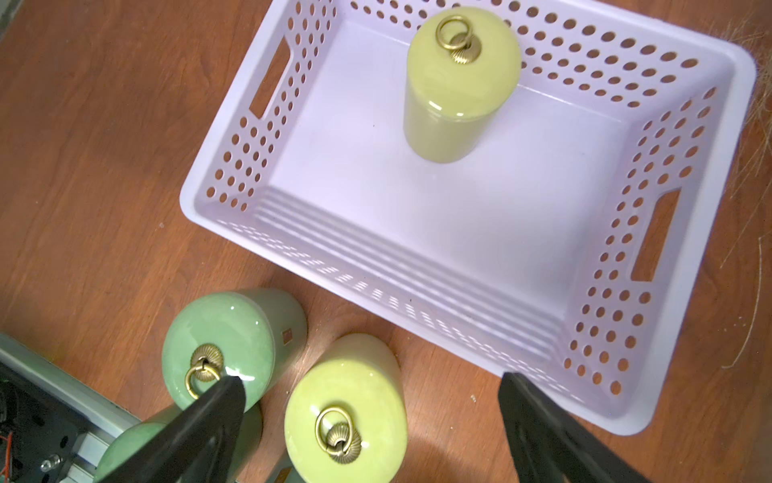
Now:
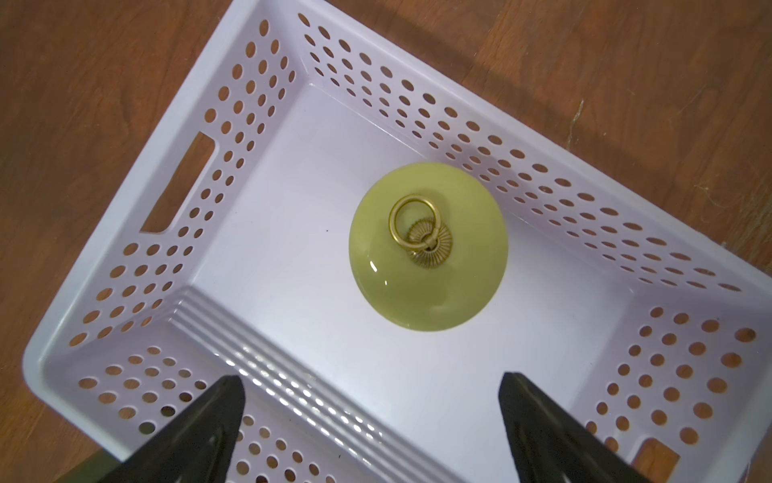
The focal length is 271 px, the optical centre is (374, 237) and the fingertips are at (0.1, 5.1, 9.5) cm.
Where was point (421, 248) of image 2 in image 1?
[459, 48]
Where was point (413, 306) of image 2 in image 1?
[456, 96]
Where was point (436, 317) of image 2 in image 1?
[472, 101]
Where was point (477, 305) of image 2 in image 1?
[500, 96]
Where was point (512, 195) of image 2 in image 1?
[531, 67]
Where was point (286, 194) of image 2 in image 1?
[338, 103]
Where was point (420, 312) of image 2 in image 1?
[461, 100]
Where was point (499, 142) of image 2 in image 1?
[517, 7]
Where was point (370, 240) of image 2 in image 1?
[422, 56]
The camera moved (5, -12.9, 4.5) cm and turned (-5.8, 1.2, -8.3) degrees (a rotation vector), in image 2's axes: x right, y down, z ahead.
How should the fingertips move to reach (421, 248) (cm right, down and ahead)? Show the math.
Same point in image 1: (459, 48)
Lens distortion: small, but non-square pixels can throw off triangulation
Depth ≈ 12.3 cm
Right of the camera = (x - centre x) · depth / focal length = (421 - 374) · 12.3 / 271 = 2.1 cm
Down from the camera = (y - centre y) · depth / focal length = (248 - 237) · 12.3 / 271 = 0.5 cm
From the fingertips = (right, down, depth) - fingertips = (2.1, 0.5, 12.3) - (0.1, 5.1, 9.5) = (2.0, -4.6, 2.8) cm
Is that point where the fingertips would close? no
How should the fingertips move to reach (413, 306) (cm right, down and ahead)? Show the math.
Same point in image 1: (456, 96)
Lens distortion: small, but non-square pixels can throw off triangulation
Depth ≈ 13.5 cm
Right of the camera ≈ 1.9 cm
Down from the camera ≈ 3.2 cm
From the fingertips = (right, down, depth) - fingertips = (1.9, 3.2, 13.5) - (0.1, 5.1, 9.5) = (1.8, -1.9, 4.0) cm
Is that point where the fingertips would close? no
